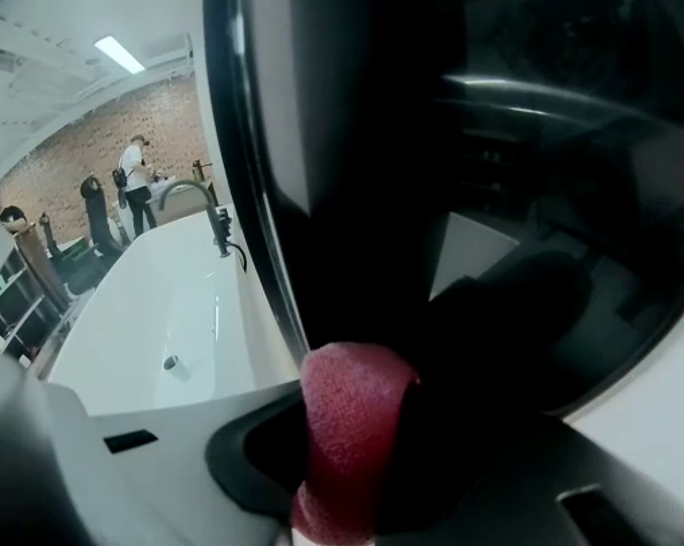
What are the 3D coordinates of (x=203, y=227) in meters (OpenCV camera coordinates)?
(-0.873, -0.288, 1.129)

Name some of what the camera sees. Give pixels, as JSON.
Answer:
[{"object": "red cloth", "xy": [350, 433]}]

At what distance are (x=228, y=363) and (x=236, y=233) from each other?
0.681 metres

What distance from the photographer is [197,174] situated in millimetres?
1367

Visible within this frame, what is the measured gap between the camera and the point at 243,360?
1.160 ft

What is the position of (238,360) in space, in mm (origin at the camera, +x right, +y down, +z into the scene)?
(-203, 170, 356)

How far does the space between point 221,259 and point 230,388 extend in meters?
0.501

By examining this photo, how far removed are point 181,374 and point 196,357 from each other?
3.94 inches

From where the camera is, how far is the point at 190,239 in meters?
1.092

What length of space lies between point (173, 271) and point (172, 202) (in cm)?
55.3

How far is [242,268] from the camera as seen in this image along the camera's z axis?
0.754 metres

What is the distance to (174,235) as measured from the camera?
1098mm

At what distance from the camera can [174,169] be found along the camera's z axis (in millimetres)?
2384

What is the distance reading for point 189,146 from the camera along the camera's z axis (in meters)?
2.333

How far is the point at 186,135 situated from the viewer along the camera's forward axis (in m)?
2.233
